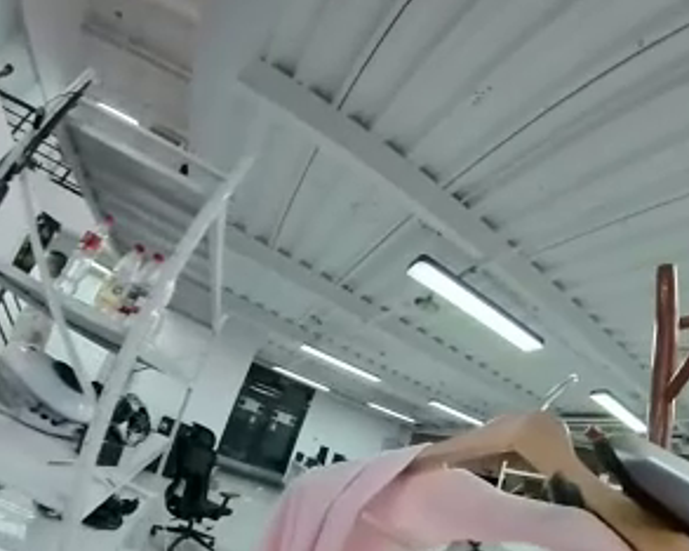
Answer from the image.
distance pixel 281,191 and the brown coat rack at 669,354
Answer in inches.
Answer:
108.7 inches
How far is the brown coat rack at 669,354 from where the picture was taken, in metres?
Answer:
0.308 metres
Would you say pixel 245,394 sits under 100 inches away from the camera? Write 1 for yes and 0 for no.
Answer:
0
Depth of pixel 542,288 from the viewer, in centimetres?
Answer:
223.2 centimetres
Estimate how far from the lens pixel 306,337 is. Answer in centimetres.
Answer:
507.9 centimetres
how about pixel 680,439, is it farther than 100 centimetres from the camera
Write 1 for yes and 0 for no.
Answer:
1
